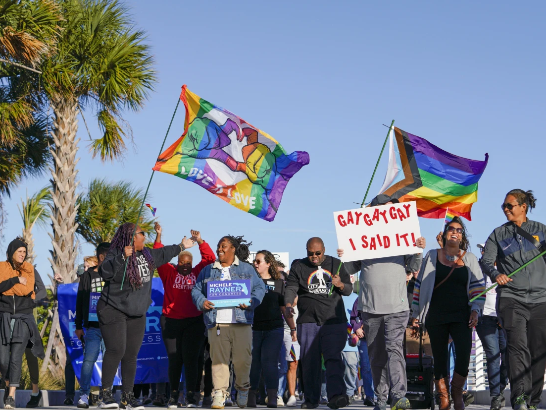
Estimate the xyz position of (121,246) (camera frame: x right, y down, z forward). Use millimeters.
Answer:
(-1646, 452, 8501)

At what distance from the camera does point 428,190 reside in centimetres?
984

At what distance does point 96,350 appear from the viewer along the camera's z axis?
962 centimetres

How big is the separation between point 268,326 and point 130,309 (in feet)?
8.32

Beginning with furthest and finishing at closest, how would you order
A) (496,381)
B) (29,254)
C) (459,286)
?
(29,254) > (496,381) > (459,286)

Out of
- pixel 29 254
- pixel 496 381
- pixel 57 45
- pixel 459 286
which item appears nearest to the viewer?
pixel 459 286

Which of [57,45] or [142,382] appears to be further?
[57,45]

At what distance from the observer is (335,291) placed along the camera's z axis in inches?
385

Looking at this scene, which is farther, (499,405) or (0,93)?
(0,93)

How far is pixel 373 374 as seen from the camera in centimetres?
826

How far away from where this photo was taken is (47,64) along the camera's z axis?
17.2 meters

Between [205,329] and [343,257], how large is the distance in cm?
275

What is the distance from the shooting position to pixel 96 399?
9.79 metres

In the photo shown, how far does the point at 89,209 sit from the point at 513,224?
1568cm

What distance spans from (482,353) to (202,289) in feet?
19.7

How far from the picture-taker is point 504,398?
10.0 m

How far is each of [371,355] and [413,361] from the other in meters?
2.24

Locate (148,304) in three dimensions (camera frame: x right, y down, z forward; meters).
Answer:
(-1.35, 1.08, 8.52)

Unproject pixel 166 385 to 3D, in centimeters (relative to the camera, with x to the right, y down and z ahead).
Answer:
(-169, 288, 1245)

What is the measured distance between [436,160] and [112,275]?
4275mm

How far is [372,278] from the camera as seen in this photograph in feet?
26.8

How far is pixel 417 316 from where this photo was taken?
27.3 feet

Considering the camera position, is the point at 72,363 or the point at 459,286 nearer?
the point at 459,286
